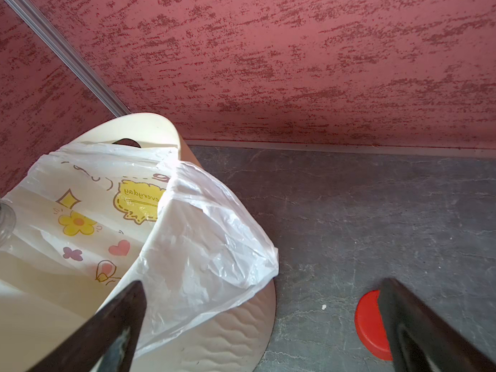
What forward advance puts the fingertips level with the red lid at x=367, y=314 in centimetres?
13 centimeters from the fingertips.
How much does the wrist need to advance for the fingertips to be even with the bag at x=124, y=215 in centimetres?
It's 20 centimeters.
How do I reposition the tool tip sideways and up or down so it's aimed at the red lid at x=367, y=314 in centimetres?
Move the gripper 14 centimeters right and 21 centimeters down.
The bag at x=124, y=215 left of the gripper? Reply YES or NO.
YES
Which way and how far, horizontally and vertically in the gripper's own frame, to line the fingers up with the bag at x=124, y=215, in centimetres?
The sideways and vertical offset from the gripper's axis to the bag at x=124, y=215 is 19 centimeters left and 12 centimeters down.
